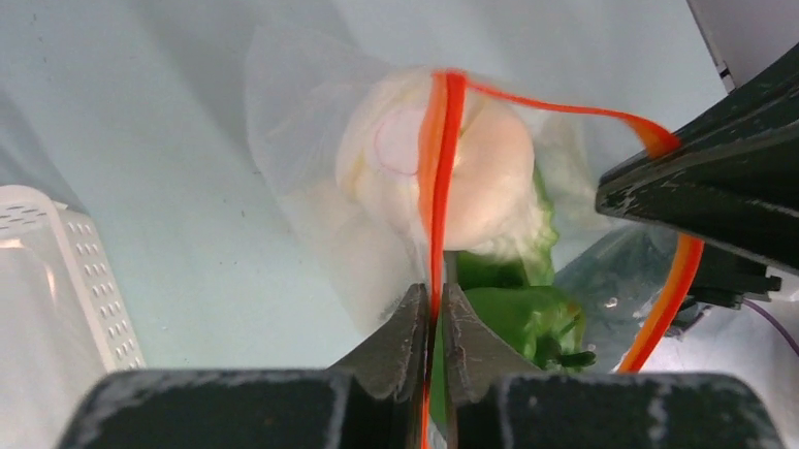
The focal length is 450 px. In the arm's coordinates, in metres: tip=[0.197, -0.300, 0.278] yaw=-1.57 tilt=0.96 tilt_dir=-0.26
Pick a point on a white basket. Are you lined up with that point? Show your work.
White basket: pixel (68, 340)
Going straight down, the gripper lands at: (336, 270)
Error right in the picture ≈ -0.199 m
Error up in the picture ≈ -0.049 m
Picture right, in the arm's axes = (cos(yaw), sin(yaw)) = (cos(-1.57), sin(-1.57)) = (0.001, -1.000)
Picture up, in the arm's axes = (-sin(yaw), cos(yaw)) = (1.000, 0.001)
Move = error right × picture right + error up × picture up = -0.199 × (0.001, -1.000) + (-0.049) × (1.000, 0.001) = (-0.049, 0.199) m
Goal = tip + move = (0.197, -0.300) + (-0.049, 0.199) = (0.148, -0.101) m
Distance to move = √((-0.049)² + 0.199²) = 0.205 m
Lined up (within 0.02 m)? 0.205 ≥ 0.02, so no
